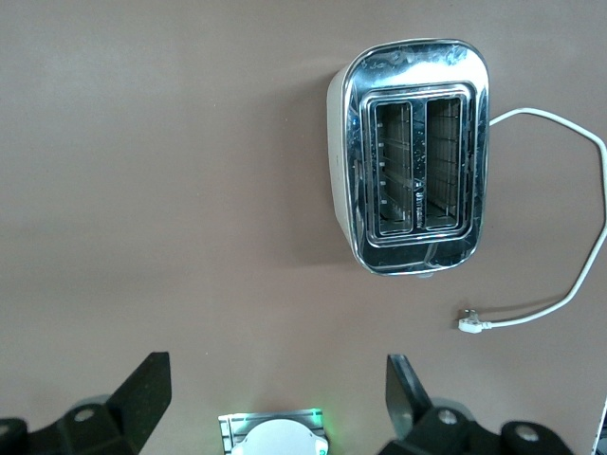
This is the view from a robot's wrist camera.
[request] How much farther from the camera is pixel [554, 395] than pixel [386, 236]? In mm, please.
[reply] 307 millimeters
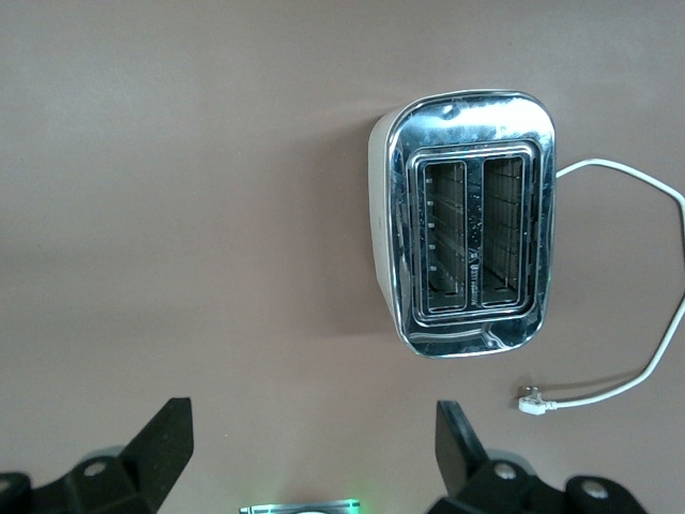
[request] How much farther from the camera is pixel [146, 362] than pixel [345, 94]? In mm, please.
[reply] 83 millimeters
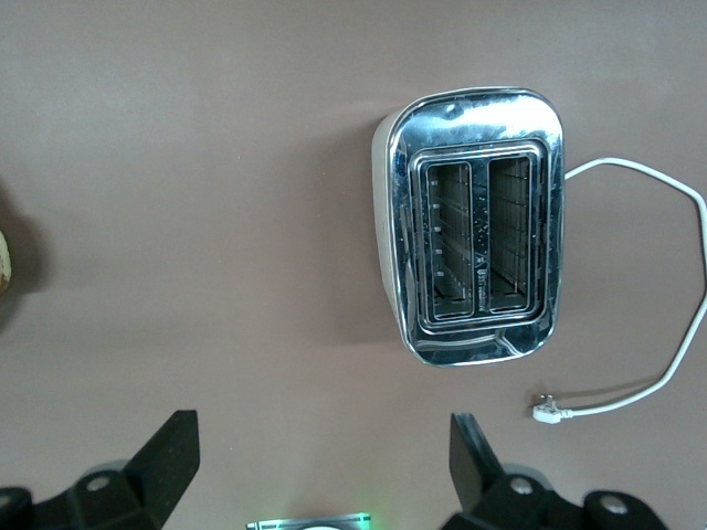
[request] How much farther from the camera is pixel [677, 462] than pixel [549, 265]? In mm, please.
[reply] 293 millimeters
